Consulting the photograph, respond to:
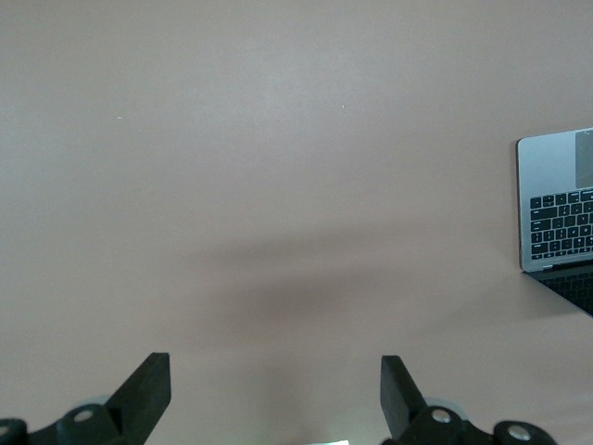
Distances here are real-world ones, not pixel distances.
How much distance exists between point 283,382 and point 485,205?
1.428 ft

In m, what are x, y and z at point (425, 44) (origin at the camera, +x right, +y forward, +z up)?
(0.179, 0.504, 0.257)

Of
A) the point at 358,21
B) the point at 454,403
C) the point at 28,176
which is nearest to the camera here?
the point at 358,21

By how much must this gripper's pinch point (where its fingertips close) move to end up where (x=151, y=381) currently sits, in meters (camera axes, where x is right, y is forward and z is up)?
(-0.044, -0.033, 0.005)

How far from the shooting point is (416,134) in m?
0.528

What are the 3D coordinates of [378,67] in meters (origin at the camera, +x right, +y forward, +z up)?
(0.113, 0.509, 0.227)

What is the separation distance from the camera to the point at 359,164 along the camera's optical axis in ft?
1.758

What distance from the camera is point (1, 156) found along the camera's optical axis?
53.0 cm

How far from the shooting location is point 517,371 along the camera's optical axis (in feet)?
1.983

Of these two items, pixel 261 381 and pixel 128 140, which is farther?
pixel 261 381

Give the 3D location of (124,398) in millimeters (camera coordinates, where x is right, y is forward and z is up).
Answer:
(-56, 115, -55)

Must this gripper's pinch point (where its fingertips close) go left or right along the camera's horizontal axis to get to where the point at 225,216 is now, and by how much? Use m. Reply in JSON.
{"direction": "left", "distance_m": 0.102}

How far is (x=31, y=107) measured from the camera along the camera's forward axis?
1.695 feet

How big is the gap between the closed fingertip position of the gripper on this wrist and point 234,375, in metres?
0.488

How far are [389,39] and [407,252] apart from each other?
0.313m

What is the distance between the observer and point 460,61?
0.509 m

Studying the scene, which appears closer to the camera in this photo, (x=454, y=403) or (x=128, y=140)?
(x=128, y=140)

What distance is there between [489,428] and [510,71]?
589 mm

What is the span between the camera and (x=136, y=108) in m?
0.518

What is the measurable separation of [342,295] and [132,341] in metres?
0.353

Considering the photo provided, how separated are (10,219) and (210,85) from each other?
37.3cm

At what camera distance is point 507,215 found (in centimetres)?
55.3

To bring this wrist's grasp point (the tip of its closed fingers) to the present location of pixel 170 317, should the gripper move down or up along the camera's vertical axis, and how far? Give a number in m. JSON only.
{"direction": "down", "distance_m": 0.085}

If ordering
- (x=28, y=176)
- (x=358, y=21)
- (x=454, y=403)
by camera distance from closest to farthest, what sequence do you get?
(x=358, y=21) → (x=28, y=176) → (x=454, y=403)

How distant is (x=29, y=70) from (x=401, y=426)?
640mm

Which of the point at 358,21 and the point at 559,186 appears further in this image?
the point at 559,186

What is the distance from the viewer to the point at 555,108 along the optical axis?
52.3 centimetres
